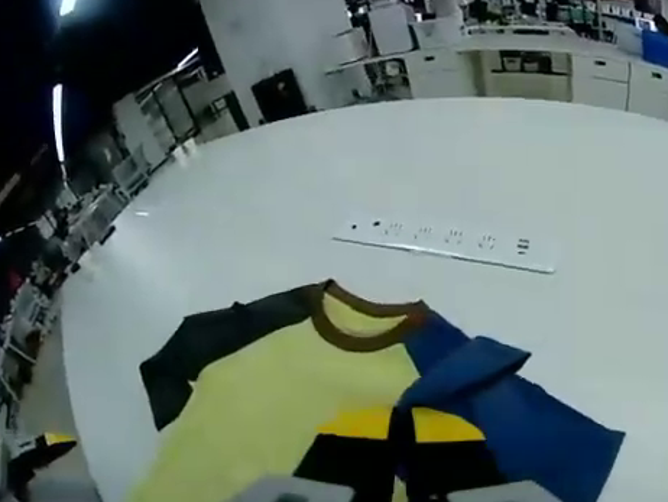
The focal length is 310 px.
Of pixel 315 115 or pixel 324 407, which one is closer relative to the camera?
pixel 324 407

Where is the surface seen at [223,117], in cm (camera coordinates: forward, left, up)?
(526.2, 224.6, 254.2)

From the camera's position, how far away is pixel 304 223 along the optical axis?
1.658 feet

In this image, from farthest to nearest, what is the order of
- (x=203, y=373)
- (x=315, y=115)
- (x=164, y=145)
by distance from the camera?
(x=164, y=145)
(x=315, y=115)
(x=203, y=373)

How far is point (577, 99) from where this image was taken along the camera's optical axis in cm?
126.7

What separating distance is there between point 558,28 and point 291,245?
4.968 m

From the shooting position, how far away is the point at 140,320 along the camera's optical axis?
0.505 m

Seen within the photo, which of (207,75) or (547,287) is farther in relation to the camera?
(207,75)

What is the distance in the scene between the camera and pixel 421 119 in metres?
0.692

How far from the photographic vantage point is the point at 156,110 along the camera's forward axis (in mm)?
4878

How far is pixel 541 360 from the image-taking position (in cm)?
20.5

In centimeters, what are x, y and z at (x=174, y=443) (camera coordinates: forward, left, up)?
(28.2, 21.0, -22.4)

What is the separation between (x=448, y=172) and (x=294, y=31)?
2485 mm

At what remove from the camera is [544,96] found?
278.1 centimetres

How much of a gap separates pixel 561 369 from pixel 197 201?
36.01 inches

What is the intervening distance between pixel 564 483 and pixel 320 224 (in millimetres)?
453

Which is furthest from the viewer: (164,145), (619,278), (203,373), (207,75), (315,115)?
(164,145)

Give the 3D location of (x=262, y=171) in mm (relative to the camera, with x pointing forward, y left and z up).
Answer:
(787, 197, 211)

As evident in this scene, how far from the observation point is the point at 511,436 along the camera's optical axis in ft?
0.550

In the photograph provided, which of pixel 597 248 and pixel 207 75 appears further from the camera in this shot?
pixel 207 75

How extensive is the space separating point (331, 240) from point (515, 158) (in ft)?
1.110

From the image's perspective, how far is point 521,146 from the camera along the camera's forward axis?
17.98 inches

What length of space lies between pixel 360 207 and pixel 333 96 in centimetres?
247.8
